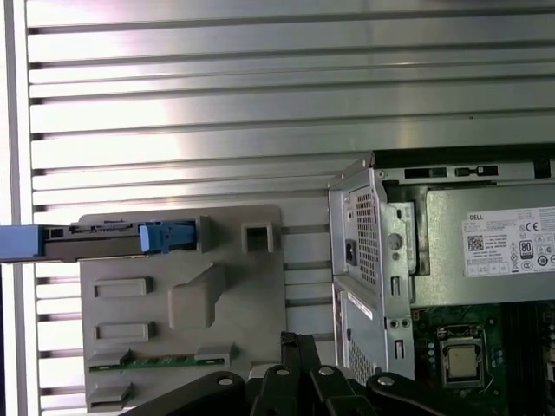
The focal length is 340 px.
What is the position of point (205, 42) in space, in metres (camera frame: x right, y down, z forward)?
(-0.082, -0.191, 0.383)

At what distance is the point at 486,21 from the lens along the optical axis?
15.43 inches

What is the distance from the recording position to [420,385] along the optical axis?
4.00 inches

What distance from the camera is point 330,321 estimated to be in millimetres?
376

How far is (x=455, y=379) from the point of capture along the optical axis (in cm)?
35.5

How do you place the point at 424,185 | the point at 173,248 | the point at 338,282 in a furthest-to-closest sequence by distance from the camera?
the point at 338,282, the point at 173,248, the point at 424,185

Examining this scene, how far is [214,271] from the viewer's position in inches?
12.54

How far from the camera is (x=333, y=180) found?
13.44 inches

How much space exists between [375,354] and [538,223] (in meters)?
0.138

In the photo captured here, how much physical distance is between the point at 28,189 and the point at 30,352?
178mm

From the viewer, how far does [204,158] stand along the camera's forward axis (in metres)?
0.379

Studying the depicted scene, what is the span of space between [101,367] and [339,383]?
1.064 feet

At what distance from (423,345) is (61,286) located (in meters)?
0.393

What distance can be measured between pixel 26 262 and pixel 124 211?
0.521 feet

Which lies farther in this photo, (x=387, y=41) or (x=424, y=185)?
(x=387, y=41)

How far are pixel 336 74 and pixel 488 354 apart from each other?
13.58 inches

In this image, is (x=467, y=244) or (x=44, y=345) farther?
(x=44, y=345)

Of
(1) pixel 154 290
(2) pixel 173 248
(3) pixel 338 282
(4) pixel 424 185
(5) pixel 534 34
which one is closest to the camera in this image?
(4) pixel 424 185

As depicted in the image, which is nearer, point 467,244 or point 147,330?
point 467,244

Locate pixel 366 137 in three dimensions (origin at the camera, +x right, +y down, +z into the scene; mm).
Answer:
(99, -84, 384)

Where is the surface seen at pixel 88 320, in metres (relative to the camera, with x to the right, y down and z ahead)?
(-0.201, 0.115, 0.362)

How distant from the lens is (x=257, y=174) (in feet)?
1.247

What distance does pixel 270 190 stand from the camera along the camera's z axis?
0.380 meters
